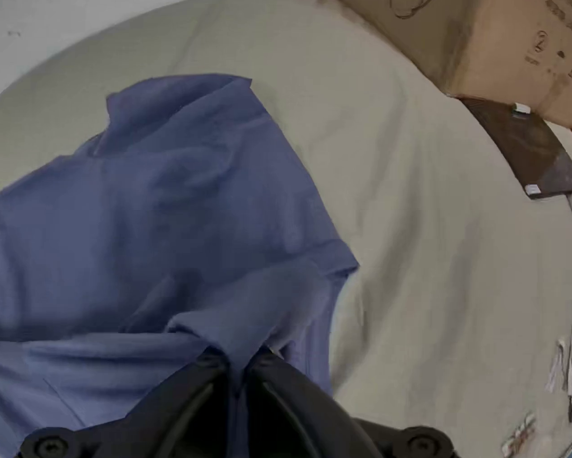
Estimate how far from the lens the spot at pixel (445, 137) is. Answer in a sentence.
=> Relative to the camera, the spot at pixel (445, 137) sits at a depth of 242 millimeters.
How much farther from the viewer is the spot at pixel (95, 155) than the spot at pixel (183, 283)? Answer in a sentence.
=> Compared with the spot at pixel (183, 283), the spot at pixel (95, 155) is farther from the lens by 39 millimeters.
Length of the straight line joining the spot at pixel (183, 283) and the spot at pixel (145, 184)? Answer in a sentence.
=> Taking depth into account, the spot at pixel (183, 283) and the spot at pixel (145, 184) are 92 millimeters apart.
How far away from the viewer does the spot at pixel (145, 184) sit? Tell me briefly.
=> The spot at pixel (145, 184) sits 184 millimeters from the camera.
What's the distance from my viewpoint to the spot at pixel (378, 405)? Answer in a sentence.
=> Relative to the camera, the spot at pixel (378, 405) sits at a depth of 136 millimeters.
Find out if the spot at pixel (314, 238) is farther than 80 millimeters from the camera
True or false?
=> True.
Roughly how far is the spot at pixel (378, 405) from the spot at pixel (314, 238) in the actual scene? Answer in a sentence.
=> The distance separating the spot at pixel (378, 405) and the spot at pixel (314, 238) is roughly 122 millimeters.
What's the range from the camera to the spot at pixel (374, 281)? Answer in a sentence.
=> Judging by eye, the spot at pixel (374, 281) is 172 millimeters from the camera.
